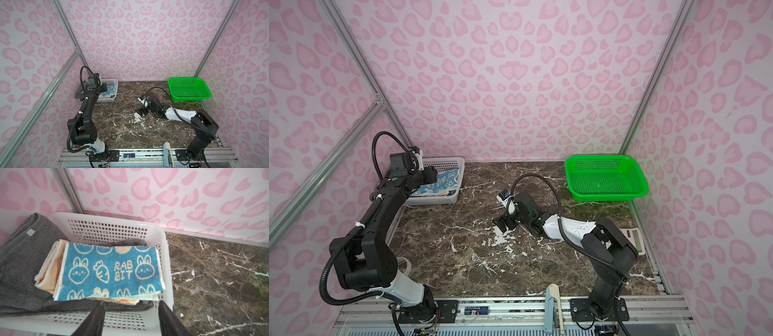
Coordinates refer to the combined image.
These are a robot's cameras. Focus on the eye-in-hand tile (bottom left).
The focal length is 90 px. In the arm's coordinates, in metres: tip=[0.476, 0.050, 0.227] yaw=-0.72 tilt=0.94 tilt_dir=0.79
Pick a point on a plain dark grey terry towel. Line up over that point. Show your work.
Plain dark grey terry towel: pixel (22, 269)
Where the gripper would land: (124, 304)
Error right in the picture ≈ -0.200 m
Error up in the picture ≈ 0.057 m
Picture right, in the arm's axes = (cos(yaw), sin(yaw)) = (cos(-0.72), sin(-0.72)) = (0.752, -0.659)
Picture up, in the arm's axes = (-sin(yaw), cos(yaw)) = (0.659, 0.752)
Move = error right × picture right + error up × picture up = -0.200 × (0.752, -0.659) + 0.057 × (0.659, 0.752) = (-0.113, 0.175) m
Target = tip + move = (0.476, 0.050) + (-0.113, 0.175) = (0.363, 0.225) m
Distance to move = √((-0.113)² + 0.175²) = 0.208 m
Lined up already (within 0.02 m)? 0.208 ≥ 0.02, so no
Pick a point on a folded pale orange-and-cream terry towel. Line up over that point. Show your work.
Folded pale orange-and-cream terry towel: pixel (48, 272)
Where the gripper would land: (124, 304)
Error right in the picture ≈ -0.167 m
Error up in the picture ≈ 0.058 m
Picture right, in the arm's axes = (cos(yaw), sin(yaw)) = (cos(-0.72), sin(-0.72)) = (0.752, -0.659)
Picture up, in the arm's axes = (-sin(yaw), cos(yaw)) = (0.659, 0.752)
Move = error right × picture right + error up × picture up = -0.167 × (0.752, -0.659) + 0.058 × (0.659, 0.752) = (-0.087, 0.154) m
Target = tip + move = (0.476, 0.050) + (-0.087, 0.154) = (0.389, 0.204) m
Distance to move = √((-0.087)² + 0.154²) = 0.177 m
Lined up already (within 0.02 m)? 0.177 ≥ 0.02, so no
